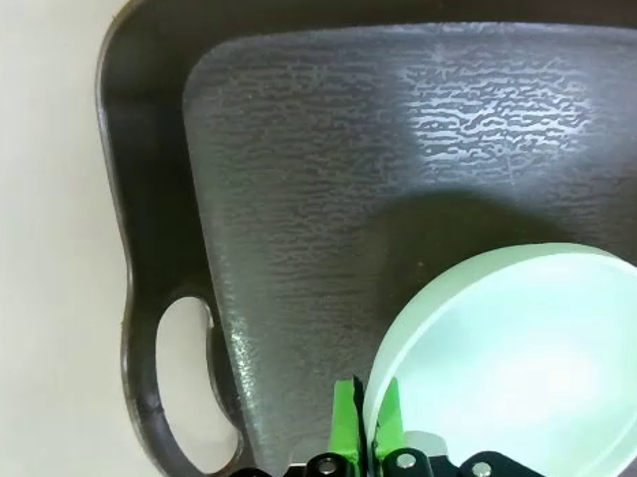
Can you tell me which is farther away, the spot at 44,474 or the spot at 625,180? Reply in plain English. The spot at 44,474.
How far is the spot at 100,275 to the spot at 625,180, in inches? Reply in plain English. I'd say 7.9 inches.
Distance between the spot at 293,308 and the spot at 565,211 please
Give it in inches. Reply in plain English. Somewhere around 4.2 inches.
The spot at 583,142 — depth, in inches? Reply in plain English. The spot at 583,142 sits about 6.2 inches away.
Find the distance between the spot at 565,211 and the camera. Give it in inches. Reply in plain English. Somewhere near 6.6 inches.
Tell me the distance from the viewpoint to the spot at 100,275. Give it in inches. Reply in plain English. About 6.6 inches from the camera.
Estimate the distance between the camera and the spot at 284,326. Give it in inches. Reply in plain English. I'd estimate 7.1 inches.
